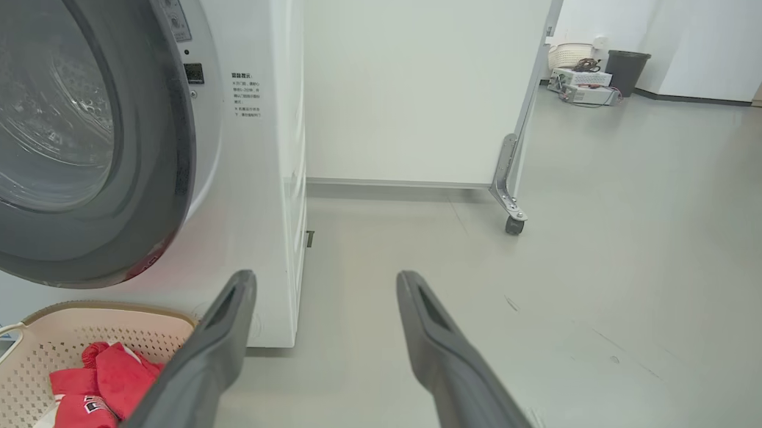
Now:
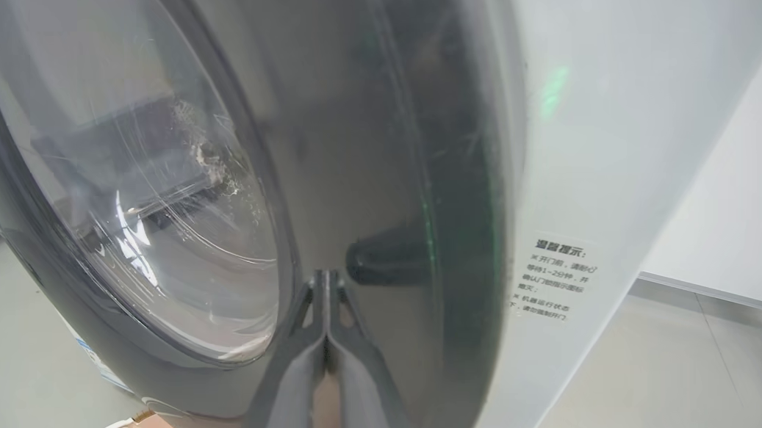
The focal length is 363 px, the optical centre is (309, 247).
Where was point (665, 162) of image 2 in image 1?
[254, 30]
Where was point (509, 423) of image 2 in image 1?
[270, 190]
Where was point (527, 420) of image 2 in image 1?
[275, 183]
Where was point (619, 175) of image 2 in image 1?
[244, 39]
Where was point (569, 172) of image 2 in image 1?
[229, 42]
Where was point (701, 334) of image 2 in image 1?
[458, 215]
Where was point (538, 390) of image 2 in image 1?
[269, 160]
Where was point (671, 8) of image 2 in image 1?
out of view
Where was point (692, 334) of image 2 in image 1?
[452, 216]
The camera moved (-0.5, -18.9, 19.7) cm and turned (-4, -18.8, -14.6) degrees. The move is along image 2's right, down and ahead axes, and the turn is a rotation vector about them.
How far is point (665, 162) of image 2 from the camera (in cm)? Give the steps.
Match in image 1: (254, 30)
Lens distortion: too large to triangulate
Depth by eye ~ 11.2 cm
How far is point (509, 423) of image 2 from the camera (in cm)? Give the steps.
Match in image 1: (270, 190)
Lens distortion: small
With the camera's turn undone = (270, 190) rotated by (4, 18.8, 14.6) degrees = (410, 169)
Disparity in y = 169 - 423 = -254 px
Pixels from centre = 169 - 247 = -78 px
Depth = (focal length * move down - pixels from centre * move ahead) / disparity = (363 * (-18.9) - (-78) * 19.7) / (-254) = (-6860.7 - (-1536.6)) / (-254) = -5324.1 / (-254) = 21.0 cm
